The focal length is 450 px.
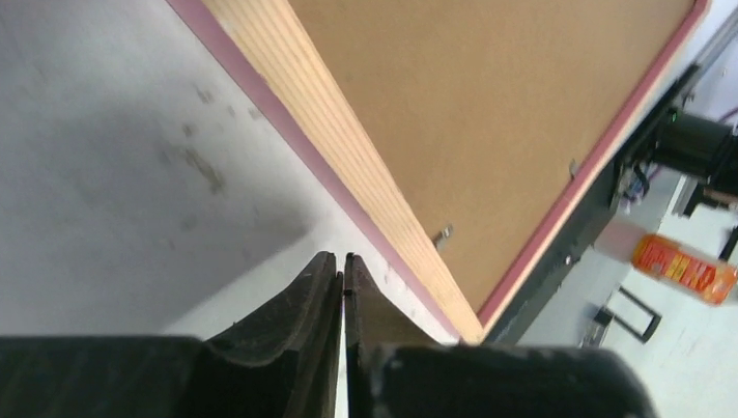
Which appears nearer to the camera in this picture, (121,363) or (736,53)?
(121,363)

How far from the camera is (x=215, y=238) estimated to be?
0.427 feet

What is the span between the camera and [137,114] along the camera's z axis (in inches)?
3.90

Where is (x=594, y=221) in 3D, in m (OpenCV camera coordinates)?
(0.240, 0.013, 0.483)

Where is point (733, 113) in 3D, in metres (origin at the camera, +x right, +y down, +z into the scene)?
(0.573, -0.150, 0.712)

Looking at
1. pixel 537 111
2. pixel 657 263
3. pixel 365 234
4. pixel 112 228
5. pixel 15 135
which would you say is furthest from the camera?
pixel 657 263

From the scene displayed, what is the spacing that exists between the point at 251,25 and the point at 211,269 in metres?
0.073

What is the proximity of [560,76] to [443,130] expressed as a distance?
0.360 ft

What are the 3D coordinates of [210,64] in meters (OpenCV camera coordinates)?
(-0.038, -0.035, 0.107)

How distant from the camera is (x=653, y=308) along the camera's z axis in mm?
2197

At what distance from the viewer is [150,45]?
0.311ft

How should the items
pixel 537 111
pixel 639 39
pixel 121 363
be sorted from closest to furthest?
pixel 121 363
pixel 537 111
pixel 639 39

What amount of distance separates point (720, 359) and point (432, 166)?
262.9 cm

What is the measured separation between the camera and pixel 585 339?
0.876 meters

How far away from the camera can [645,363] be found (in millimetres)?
2192

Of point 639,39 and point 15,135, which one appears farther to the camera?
point 639,39

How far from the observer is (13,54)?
0.079 m

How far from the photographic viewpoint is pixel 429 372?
0.032 metres

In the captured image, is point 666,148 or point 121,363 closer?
point 121,363

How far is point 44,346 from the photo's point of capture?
0.107 ft

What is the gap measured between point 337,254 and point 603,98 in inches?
10.12

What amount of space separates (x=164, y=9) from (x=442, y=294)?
19.0 centimetres

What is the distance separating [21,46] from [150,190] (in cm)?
4.1
